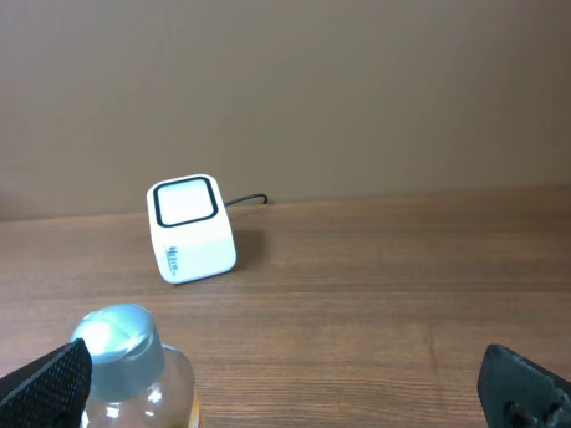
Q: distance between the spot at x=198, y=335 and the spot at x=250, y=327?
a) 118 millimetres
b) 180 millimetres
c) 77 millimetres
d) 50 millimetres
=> d
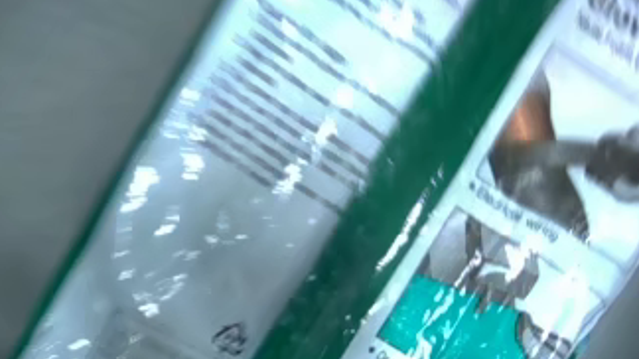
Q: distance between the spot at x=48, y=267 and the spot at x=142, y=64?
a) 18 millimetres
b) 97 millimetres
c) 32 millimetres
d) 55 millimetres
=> d
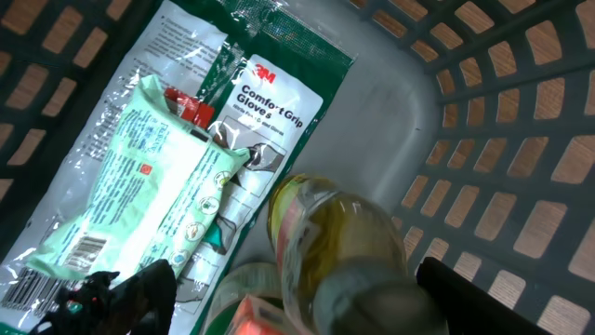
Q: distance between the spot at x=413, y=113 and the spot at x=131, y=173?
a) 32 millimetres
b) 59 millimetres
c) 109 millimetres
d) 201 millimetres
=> d
